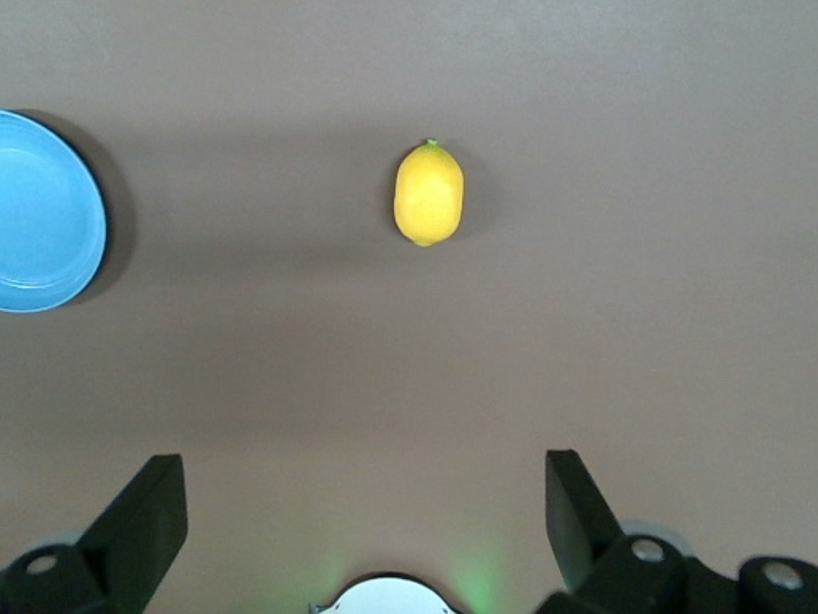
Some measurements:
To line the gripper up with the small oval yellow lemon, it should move 3 centimetres to the right and 7 centimetres up.
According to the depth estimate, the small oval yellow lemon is 51 centimetres from the camera.
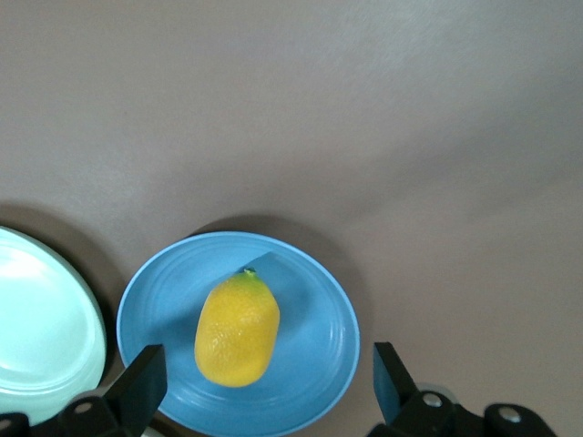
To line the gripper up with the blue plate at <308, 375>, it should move 3 centimetres to the right and 10 centimetres down.
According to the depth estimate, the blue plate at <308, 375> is 31 centimetres from the camera.
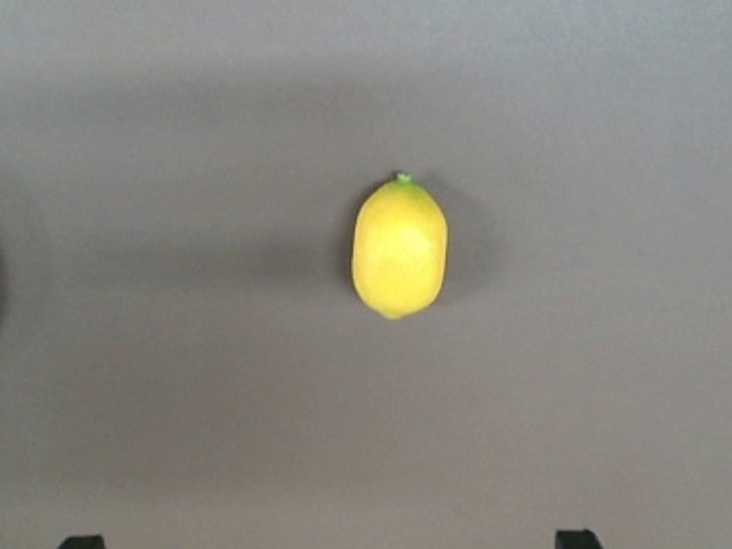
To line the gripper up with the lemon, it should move 3 centimetres to the right and 5 centimetres up.
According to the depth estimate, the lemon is 46 centimetres from the camera.
